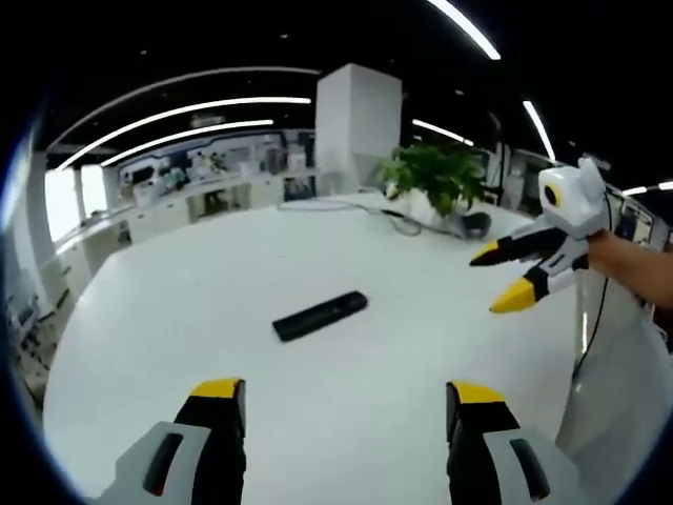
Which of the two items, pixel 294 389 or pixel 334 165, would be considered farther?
pixel 334 165

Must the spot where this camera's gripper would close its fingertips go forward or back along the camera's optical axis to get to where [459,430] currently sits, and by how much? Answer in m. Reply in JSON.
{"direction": "back", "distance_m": 0.063}

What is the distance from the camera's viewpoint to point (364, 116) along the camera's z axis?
274.3cm

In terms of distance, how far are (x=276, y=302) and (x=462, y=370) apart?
302 millimetres

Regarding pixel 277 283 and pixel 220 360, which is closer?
pixel 220 360

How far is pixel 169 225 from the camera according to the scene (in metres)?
1.886

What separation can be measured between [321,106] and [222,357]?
13.298 ft

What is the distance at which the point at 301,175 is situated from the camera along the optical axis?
9.663 ft

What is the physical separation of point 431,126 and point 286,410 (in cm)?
460.0

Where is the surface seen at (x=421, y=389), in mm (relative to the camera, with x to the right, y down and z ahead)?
(84, 137, 219)

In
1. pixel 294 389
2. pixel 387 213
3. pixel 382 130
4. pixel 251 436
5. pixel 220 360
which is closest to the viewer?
pixel 251 436

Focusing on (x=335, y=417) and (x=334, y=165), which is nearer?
(x=335, y=417)

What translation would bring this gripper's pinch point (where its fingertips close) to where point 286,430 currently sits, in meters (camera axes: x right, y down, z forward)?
(-0.058, 0.109, 0.050)

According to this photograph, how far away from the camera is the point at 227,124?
314.6cm

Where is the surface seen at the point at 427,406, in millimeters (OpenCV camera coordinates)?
(87, 148, 199)

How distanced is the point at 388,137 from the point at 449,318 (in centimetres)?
354.6

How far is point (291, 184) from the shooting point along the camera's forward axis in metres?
3.337

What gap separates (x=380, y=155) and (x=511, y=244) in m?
3.442

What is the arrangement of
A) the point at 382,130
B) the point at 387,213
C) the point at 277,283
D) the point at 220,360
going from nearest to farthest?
the point at 220,360
the point at 277,283
the point at 387,213
the point at 382,130

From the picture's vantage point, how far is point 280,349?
27.1cm

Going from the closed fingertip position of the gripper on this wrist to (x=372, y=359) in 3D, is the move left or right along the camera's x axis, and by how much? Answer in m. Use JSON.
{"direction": "right", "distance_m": 0.034}

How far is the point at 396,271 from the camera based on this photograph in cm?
46.0

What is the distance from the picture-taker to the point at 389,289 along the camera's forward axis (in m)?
0.401

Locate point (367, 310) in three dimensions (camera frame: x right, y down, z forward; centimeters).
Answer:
(3.2, 6.4, 34.7)

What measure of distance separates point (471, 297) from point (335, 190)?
10.616ft

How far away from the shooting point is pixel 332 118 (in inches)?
115.67

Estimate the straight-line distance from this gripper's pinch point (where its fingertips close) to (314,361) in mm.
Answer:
152
